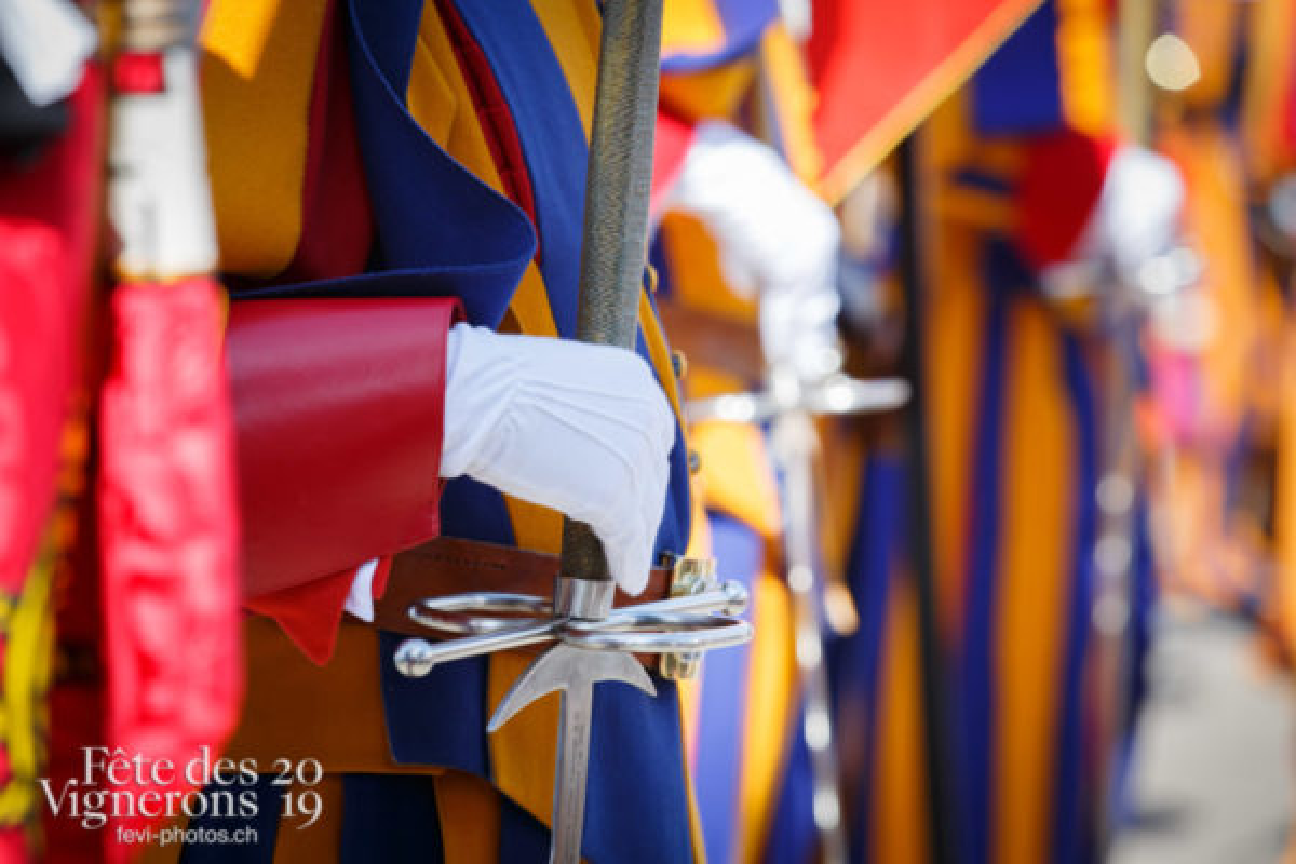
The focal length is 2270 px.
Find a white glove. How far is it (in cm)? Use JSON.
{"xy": [558, 437], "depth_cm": 119.7}
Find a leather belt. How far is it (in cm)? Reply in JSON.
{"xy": [478, 577], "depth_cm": 130.3}
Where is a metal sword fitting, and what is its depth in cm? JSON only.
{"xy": [554, 629], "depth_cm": 116.1}
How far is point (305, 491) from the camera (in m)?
1.147
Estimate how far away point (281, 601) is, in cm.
118.5
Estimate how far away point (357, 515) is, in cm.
116.0
